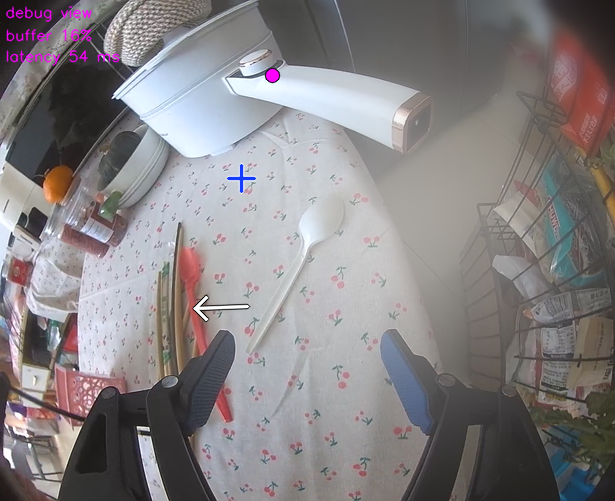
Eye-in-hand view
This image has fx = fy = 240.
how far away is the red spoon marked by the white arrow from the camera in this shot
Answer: 21.6 centimetres
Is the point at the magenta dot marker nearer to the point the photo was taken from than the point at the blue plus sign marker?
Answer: yes
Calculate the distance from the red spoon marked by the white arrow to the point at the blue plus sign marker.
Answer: 15.7 centimetres
